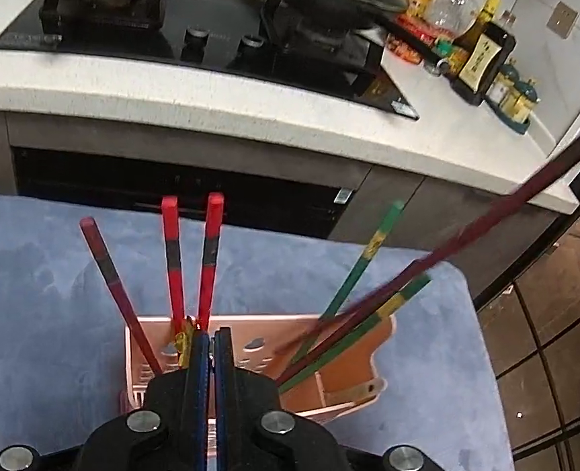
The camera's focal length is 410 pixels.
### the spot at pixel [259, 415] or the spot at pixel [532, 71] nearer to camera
The spot at pixel [259, 415].

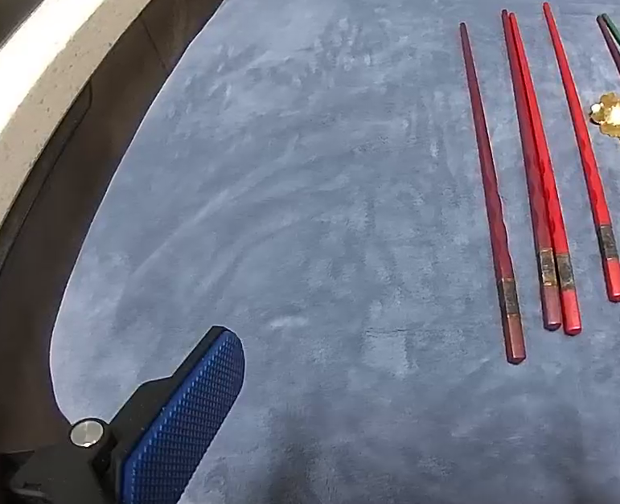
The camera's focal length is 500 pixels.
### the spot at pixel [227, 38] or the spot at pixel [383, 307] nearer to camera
The spot at pixel [383, 307].

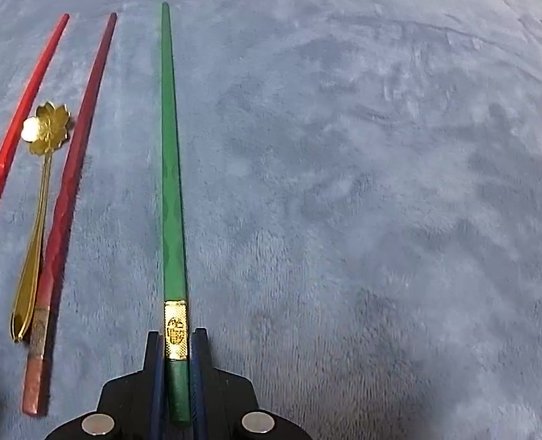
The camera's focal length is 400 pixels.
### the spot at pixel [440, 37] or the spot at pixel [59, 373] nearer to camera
The spot at pixel [59, 373].

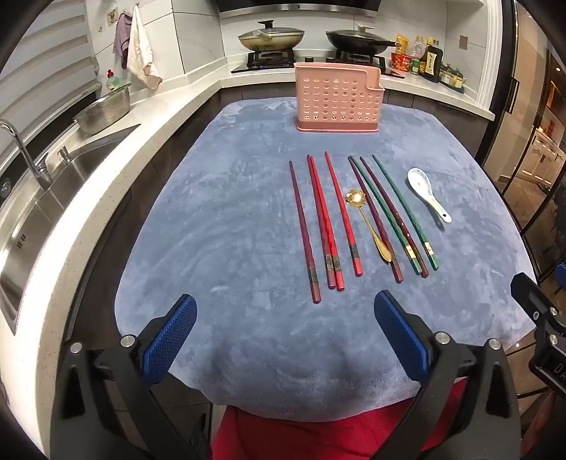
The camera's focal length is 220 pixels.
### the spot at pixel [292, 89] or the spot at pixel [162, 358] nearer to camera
The spot at pixel [162, 358].

